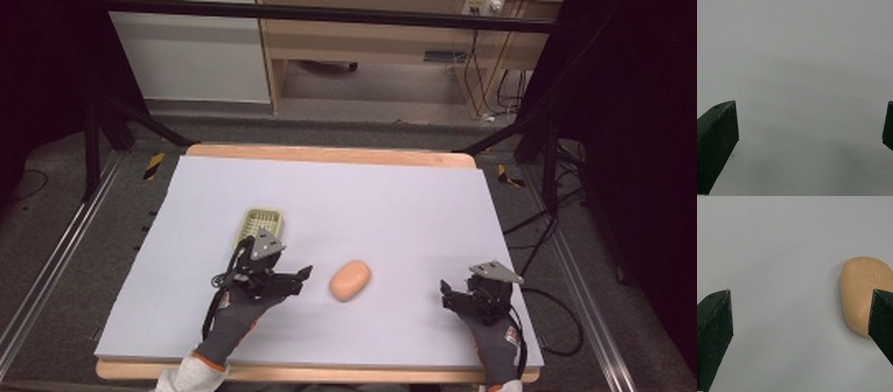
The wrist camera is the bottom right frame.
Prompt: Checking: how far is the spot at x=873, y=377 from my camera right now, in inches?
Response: 7.0 inches

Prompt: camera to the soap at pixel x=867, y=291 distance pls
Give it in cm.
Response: 19.8 centimetres

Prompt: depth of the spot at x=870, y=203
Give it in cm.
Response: 32.4 centimetres

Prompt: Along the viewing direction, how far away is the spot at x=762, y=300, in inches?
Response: 8.4 inches

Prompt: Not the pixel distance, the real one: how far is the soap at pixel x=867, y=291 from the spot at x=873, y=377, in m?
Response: 0.075 metres

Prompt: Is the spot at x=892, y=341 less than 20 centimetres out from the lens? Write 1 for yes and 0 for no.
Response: 1

